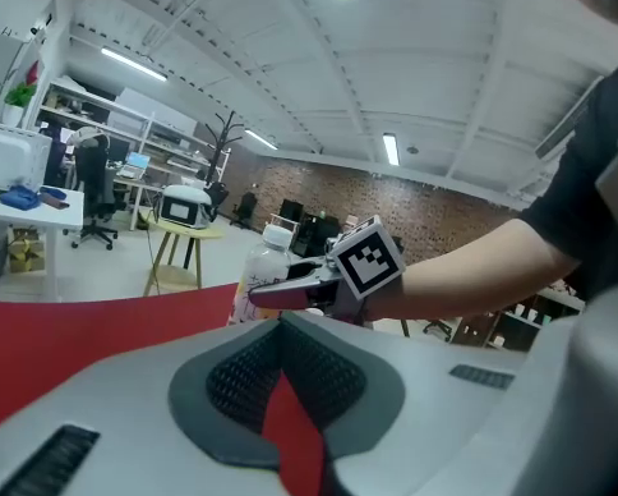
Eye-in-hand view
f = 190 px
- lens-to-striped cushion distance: Not in view
